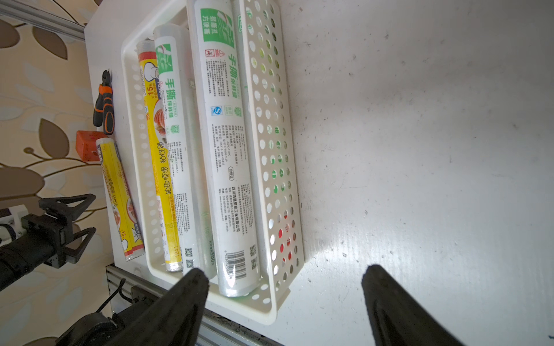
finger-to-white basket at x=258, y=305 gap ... 129 millimetres
